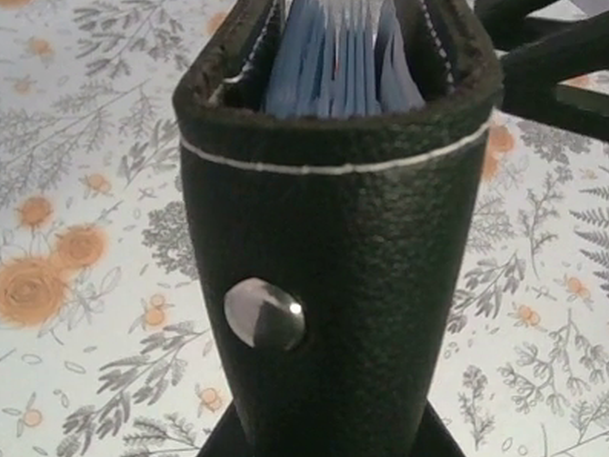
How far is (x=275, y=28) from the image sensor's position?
0.073 metres

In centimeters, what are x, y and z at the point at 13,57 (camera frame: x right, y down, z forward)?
(-21.9, -12.9, 49.5)

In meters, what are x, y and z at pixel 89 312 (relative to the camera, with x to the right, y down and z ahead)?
(-0.132, 0.051, 0.417)

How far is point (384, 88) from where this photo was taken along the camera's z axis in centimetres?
6.5

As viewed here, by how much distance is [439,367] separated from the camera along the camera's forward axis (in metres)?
0.459

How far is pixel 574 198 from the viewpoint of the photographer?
573 millimetres

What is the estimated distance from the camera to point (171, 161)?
1.592 ft

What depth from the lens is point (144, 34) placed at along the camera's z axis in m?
0.541

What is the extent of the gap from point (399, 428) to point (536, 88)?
12.8cm

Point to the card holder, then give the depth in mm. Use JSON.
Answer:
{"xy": [335, 259], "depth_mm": 49}

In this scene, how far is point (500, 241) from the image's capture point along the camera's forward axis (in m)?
0.528

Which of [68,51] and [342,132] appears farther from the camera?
[68,51]

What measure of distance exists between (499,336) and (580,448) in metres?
0.090

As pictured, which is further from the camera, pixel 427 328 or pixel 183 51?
pixel 183 51

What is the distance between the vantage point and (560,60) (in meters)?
0.159

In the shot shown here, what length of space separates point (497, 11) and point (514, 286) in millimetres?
355

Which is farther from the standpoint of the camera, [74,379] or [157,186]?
[157,186]

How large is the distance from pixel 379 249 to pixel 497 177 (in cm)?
53.9
